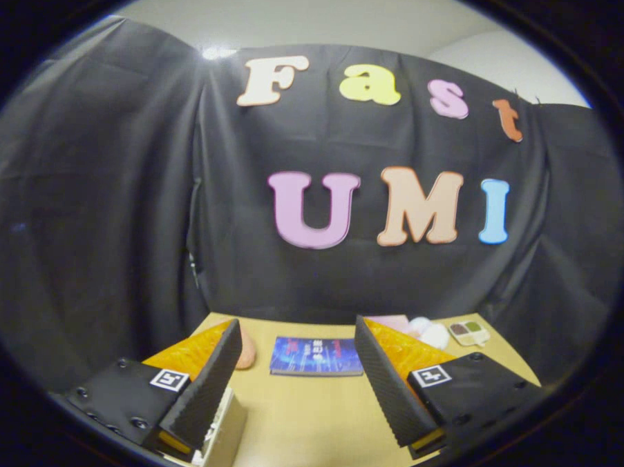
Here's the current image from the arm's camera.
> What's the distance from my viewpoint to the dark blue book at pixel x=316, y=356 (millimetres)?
Close to 552 mm.
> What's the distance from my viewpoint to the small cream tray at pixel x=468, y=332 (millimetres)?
Close to 618 mm.
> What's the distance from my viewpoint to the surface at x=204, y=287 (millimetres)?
Close to 888 mm.
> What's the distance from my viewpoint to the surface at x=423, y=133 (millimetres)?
Close to 740 mm.
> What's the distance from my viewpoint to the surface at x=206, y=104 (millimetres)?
Close to 754 mm.
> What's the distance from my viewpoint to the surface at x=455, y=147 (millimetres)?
Close to 734 mm.
